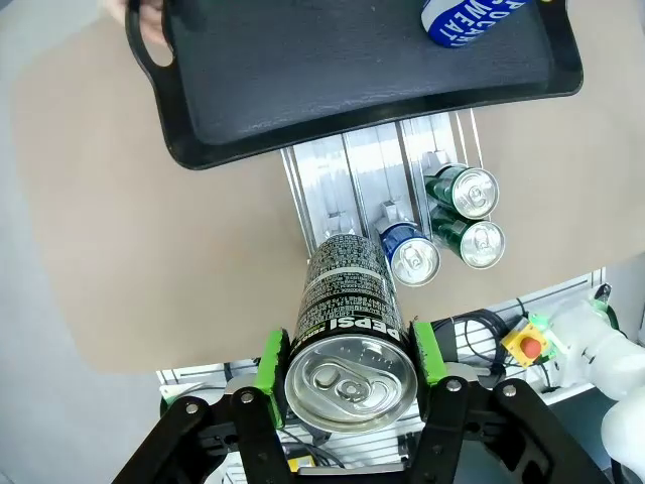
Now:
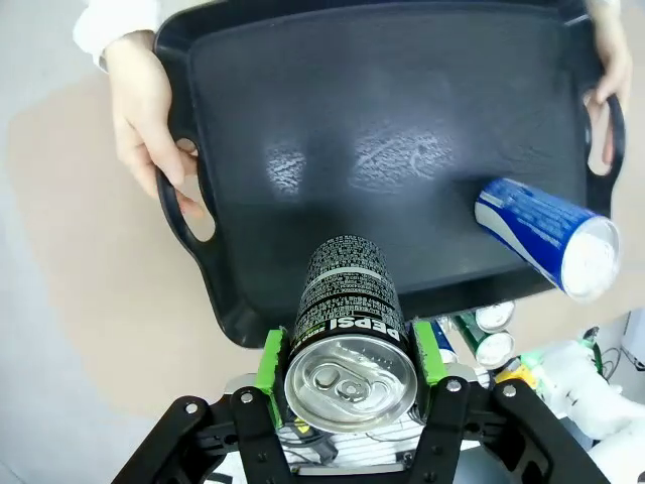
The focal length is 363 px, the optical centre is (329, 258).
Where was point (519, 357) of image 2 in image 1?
[526, 316]
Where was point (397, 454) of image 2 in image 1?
[399, 438]
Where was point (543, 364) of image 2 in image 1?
[553, 327]
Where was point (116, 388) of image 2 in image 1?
[92, 340]
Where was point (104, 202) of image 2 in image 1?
[92, 136]
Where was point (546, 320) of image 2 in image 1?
[547, 254]
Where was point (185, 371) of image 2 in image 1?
[160, 314]
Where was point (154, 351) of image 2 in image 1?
[130, 291]
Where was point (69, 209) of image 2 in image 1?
[60, 147]
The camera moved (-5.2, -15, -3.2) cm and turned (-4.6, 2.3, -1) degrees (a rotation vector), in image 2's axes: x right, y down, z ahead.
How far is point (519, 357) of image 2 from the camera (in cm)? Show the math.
In image 1: (526, 316)
Lens distortion: too large to triangulate
Depth ≈ 73.9 cm
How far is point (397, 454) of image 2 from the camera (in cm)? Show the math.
In image 1: (399, 438)
Lens distortion: too large to triangulate
Depth ≈ 85.6 cm
